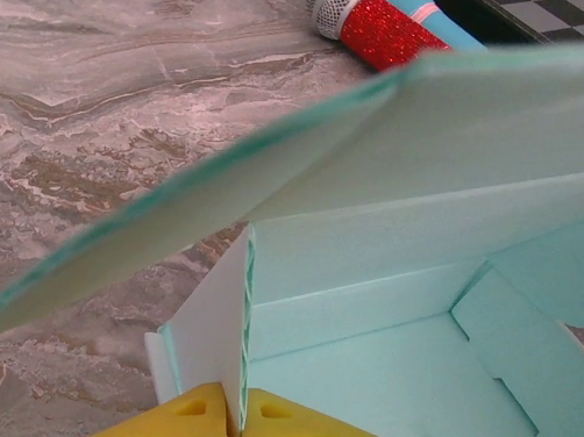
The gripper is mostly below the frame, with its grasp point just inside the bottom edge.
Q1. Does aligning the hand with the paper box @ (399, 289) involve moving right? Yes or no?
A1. yes

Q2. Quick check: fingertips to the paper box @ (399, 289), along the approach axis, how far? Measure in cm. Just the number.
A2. 10

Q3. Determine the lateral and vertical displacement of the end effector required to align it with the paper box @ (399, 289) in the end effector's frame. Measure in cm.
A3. right 7, down 3

